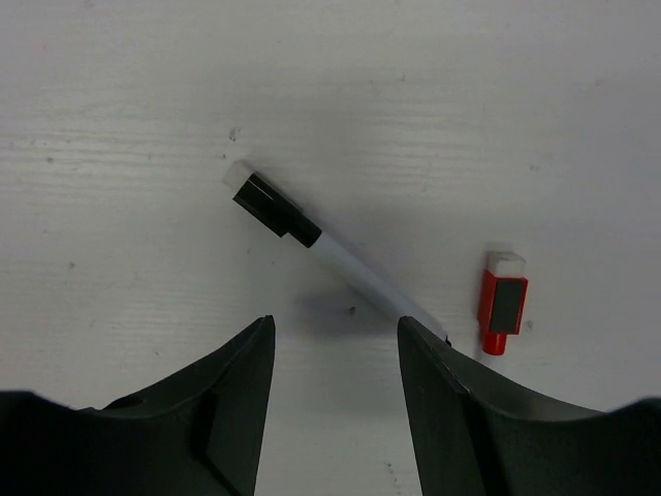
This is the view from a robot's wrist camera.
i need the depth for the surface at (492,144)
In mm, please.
152 mm.
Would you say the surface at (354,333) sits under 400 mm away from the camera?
Yes.
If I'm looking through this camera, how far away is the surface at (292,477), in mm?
190 mm.
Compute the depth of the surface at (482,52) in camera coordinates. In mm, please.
144 mm.
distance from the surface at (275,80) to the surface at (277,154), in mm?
26 mm.
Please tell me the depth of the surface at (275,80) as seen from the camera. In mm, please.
145 mm.
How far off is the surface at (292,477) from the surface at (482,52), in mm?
197 mm.
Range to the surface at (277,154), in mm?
152 mm.
